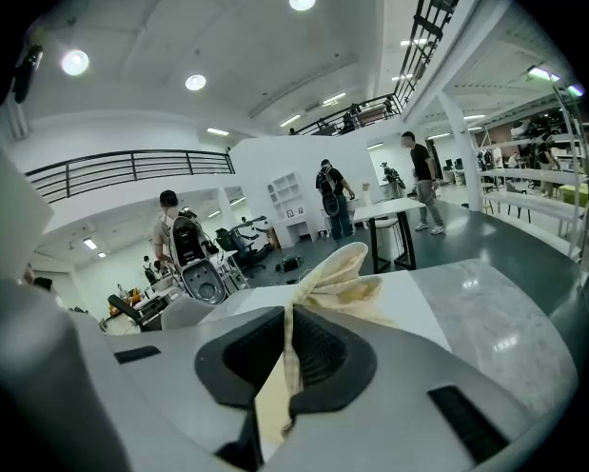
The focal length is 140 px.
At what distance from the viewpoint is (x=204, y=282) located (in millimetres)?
1207

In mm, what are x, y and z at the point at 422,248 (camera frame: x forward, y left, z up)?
(1733, -1877, -197)

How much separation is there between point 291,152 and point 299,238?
2501 mm

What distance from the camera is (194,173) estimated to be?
134.62 inches

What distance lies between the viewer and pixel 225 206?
4112 mm

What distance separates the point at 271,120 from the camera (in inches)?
262.93

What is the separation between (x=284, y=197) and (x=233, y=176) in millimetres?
2108

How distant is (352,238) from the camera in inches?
117.77

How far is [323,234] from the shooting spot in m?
3.70

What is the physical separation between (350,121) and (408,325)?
6.29m

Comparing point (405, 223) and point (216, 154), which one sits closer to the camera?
point (405, 223)

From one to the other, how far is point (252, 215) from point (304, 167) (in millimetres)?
2338

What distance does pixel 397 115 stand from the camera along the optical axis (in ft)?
11.01

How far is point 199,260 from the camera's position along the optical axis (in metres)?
1.22

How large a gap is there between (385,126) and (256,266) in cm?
596.3

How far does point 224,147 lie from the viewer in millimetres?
5883

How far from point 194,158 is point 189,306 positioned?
14.075ft

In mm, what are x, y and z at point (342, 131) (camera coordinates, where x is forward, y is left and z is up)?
(4556, -1805, 3885)

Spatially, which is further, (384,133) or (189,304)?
(384,133)

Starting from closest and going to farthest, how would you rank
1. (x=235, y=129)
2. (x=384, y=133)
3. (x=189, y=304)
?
(x=189, y=304), (x=384, y=133), (x=235, y=129)

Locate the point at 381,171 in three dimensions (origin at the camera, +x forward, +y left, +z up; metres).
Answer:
(4.981, -3.461, 2.538)

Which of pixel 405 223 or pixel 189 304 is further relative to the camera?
pixel 405 223

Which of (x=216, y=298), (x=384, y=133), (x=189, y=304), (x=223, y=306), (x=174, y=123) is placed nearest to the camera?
(x=223, y=306)
